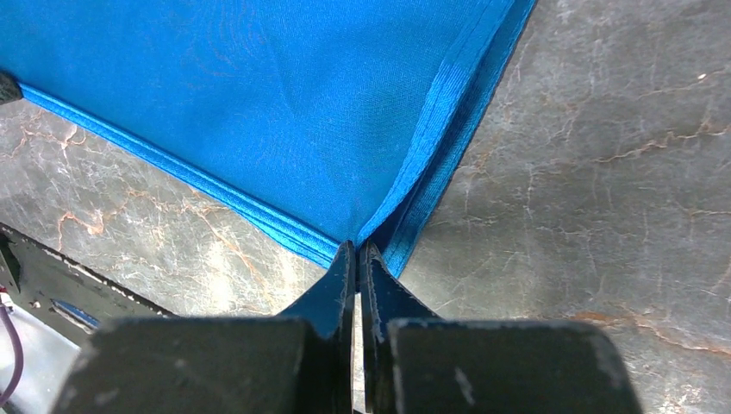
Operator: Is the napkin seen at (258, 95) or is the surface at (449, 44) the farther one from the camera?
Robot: The napkin seen at (258, 95).
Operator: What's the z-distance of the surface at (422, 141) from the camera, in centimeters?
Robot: 13.0cm.
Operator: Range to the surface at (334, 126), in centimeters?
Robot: 14.5cm.
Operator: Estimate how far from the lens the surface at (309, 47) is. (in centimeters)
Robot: 13.7cm.
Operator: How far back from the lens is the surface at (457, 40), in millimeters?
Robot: 113mm.
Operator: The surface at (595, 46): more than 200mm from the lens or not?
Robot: No.
